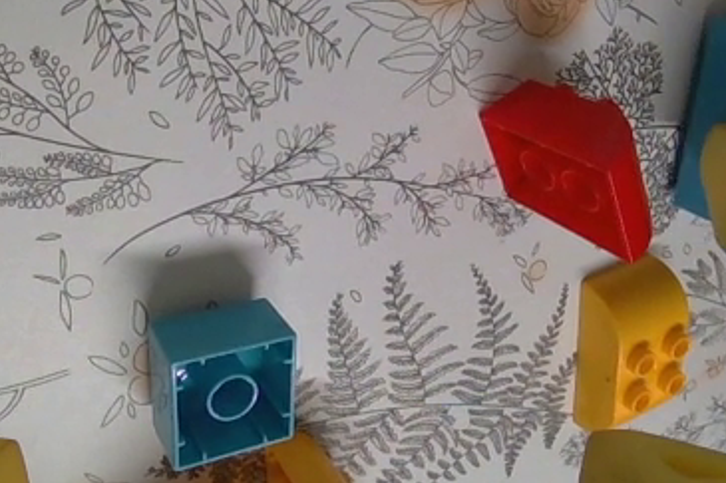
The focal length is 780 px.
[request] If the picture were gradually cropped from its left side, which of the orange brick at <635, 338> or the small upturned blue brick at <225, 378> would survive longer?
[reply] The orange brick
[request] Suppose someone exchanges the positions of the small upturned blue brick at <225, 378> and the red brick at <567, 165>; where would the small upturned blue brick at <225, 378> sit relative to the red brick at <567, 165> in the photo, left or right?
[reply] Right
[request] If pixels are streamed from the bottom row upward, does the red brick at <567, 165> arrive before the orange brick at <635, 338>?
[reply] No
